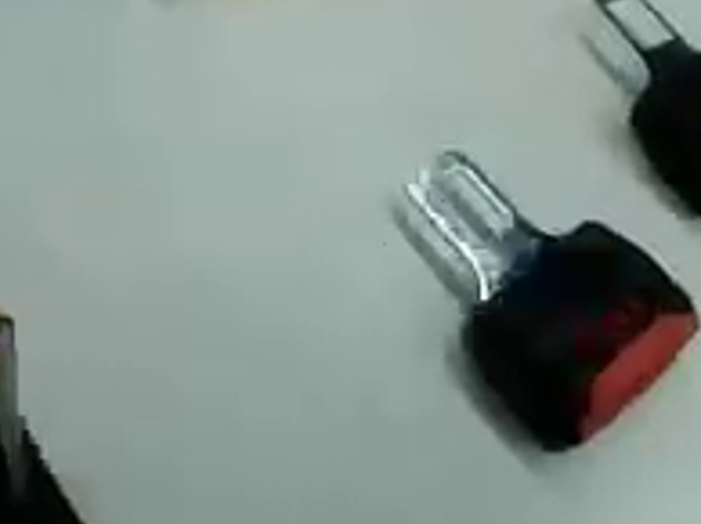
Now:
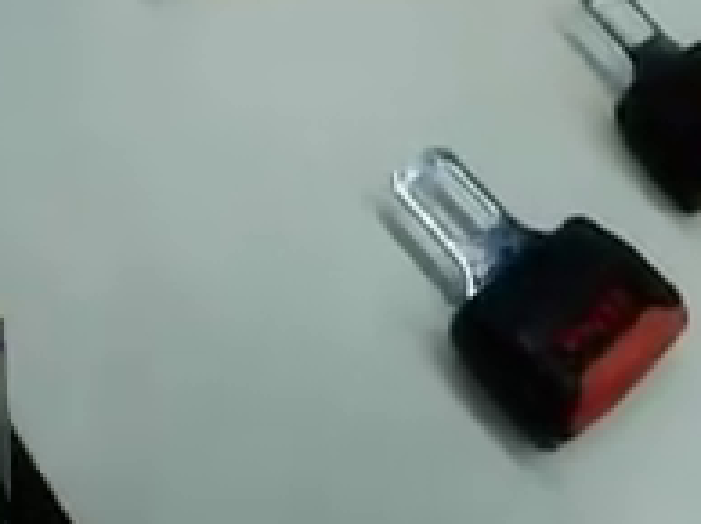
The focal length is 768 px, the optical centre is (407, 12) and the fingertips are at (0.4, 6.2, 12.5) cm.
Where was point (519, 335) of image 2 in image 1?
[532, 340]
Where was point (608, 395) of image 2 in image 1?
[619, 400]
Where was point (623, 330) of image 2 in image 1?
[636, 336]
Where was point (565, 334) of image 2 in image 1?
[578, 339]
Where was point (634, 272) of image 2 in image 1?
[647, 278]
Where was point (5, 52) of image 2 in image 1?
[17, 53]
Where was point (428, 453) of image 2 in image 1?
[436, 456]
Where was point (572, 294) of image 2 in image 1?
[586, 300]
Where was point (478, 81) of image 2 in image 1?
[492, 85]
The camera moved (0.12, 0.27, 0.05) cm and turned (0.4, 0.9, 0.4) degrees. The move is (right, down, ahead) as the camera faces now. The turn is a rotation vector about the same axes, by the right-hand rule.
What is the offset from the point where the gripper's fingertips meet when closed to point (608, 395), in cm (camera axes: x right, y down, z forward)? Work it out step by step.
In image 1: (619, 400)
Lens distortion: too large to triangulate
Estimated depth ≈ 17.6 cm
Right of the camera ≈ 5.2 cm
Down from the camera ≈ 9.9 cm
Offset = (right, down, depth) - fingertips = (5.2, 9.9, 17.6) - (0.4, 6.2, 12.5) = (4.8, 3.7, 5.1) cm
Would the fingertips close on that exact spot? no
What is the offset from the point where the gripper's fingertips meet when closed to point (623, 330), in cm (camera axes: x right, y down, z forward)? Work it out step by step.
In image 1: (636, 336)
Lens distortion: too large to triangulate
Estimated depth ≈ 18.1 cm
Right of the camera ≈ 5.6 cm
Down from the camera ≈ 8.2 cm
Offset = (right, down, depth) - fingertips = (5.6, 8.2, 18.1) - (0.4, 6.2, 12.5) = (5.2, 2.0, 5.6) cm
Would the fingertips close on that exact spot? no
